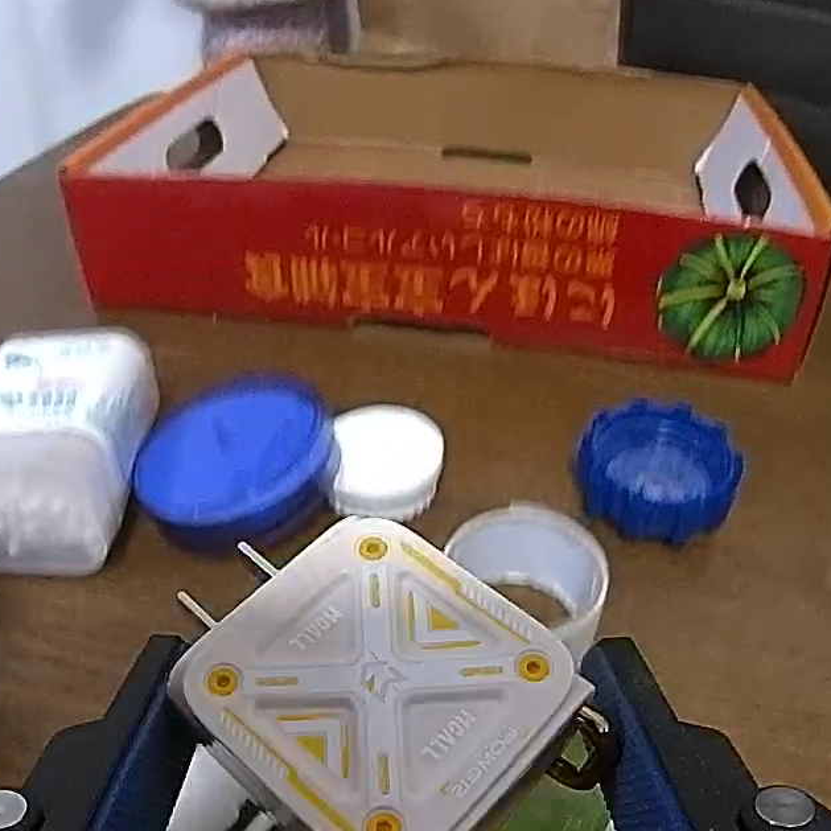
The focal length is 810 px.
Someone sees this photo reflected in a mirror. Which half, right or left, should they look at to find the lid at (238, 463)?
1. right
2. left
1

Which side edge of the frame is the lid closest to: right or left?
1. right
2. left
2

